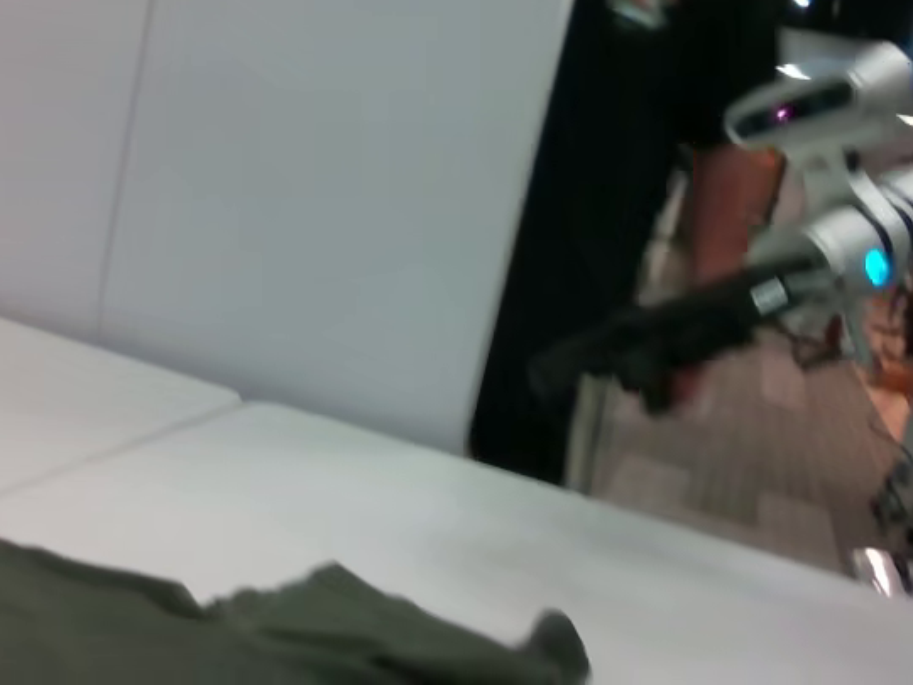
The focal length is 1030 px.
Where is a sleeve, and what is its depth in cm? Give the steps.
Pixel: (732, 51)
Opposite edges: (688, 30), (779, 39)
Span in pixels = sqrt((779 - 688)^2 + (39 - 30)^2) = 91 px
Real span ≈ 8.0 cm
Distance from the camera = focal length * real span / span in pixels = 1030 * 8.0 / 91 = 90.5 cm
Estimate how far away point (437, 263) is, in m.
0.918
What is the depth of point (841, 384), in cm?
524.7
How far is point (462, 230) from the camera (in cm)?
90.8
